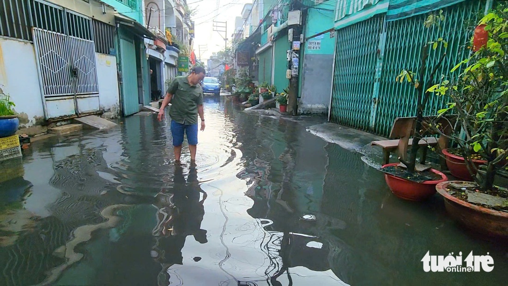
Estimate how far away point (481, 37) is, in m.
3.262
